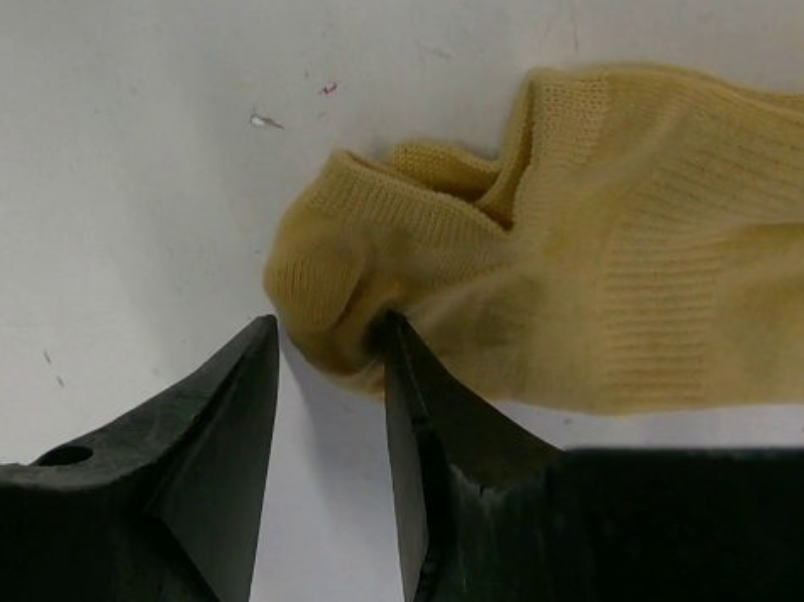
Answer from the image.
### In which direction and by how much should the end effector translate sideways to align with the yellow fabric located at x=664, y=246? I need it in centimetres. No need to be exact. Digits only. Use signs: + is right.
+6

